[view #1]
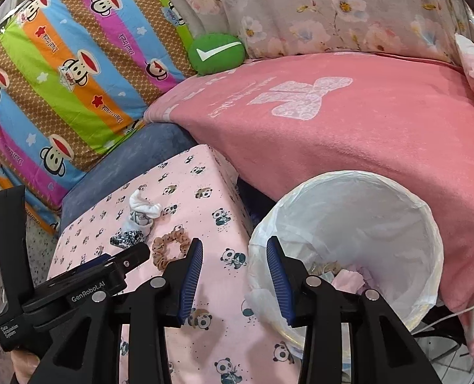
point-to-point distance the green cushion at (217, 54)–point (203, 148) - 858 mm
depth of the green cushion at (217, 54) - 999 mm
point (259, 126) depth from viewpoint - 414 mm
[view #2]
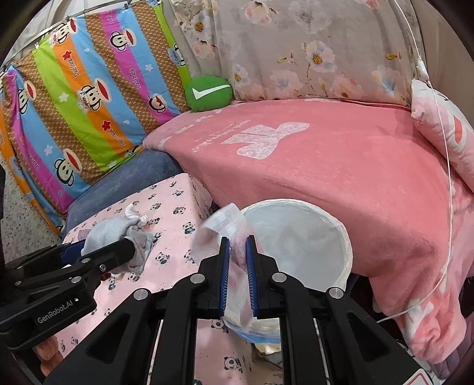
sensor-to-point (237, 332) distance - 208 mm
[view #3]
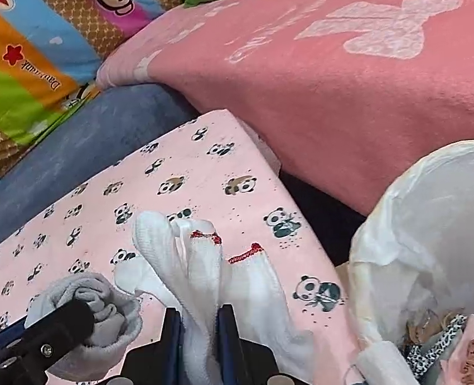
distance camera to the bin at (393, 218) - 236 mm
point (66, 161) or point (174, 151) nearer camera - point (174, 151)
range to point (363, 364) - 168 mm
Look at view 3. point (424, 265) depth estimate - 293 mm
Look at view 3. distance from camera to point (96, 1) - 940 mm
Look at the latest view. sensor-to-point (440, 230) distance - 299 mm
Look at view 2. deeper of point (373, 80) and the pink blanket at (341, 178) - point (373, 80)
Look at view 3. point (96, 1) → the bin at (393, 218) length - 1105 mm
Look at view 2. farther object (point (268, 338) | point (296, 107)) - point (296, 107)
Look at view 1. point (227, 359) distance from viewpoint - 161 mm
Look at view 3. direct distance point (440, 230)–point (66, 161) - 732 mm
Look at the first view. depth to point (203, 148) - 516 mm
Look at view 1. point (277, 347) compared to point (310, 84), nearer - point (277, 347)
